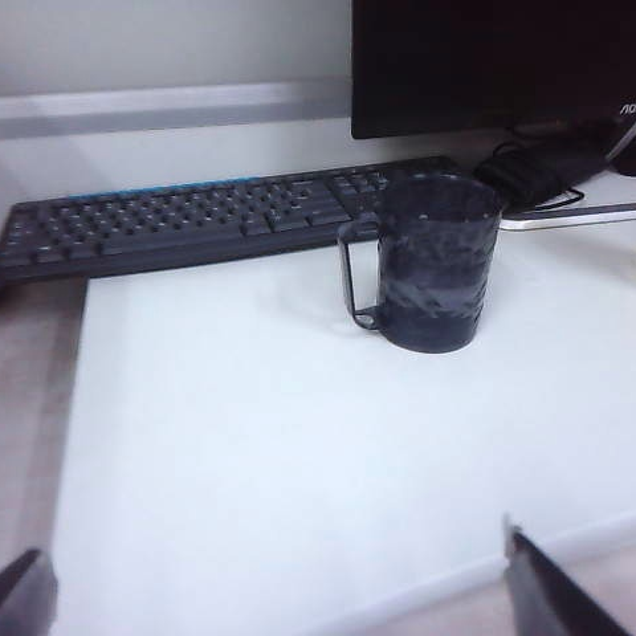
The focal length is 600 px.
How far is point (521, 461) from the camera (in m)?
0.326
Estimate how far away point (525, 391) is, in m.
0.373
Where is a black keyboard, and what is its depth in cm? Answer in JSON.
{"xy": [195, 224], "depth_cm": 51.1}
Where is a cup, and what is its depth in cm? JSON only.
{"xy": [445, 294], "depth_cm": 37.8}
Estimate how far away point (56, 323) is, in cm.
51.8
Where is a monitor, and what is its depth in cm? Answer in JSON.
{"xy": [439, 65], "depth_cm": 50.7}
